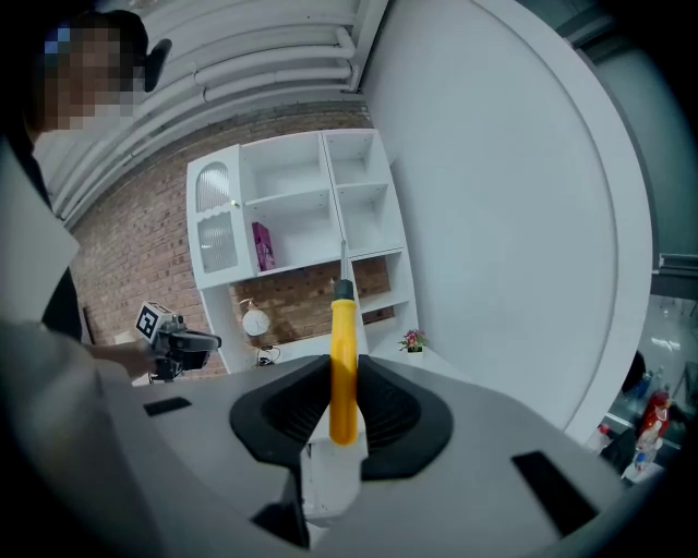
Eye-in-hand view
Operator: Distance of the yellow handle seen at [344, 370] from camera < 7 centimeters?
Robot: No
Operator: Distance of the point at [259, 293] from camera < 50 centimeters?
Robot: No
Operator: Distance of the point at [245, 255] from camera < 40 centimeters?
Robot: No
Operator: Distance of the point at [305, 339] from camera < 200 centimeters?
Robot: Yes
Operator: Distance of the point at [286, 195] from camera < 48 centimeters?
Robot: No
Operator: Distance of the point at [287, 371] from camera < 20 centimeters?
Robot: Yes
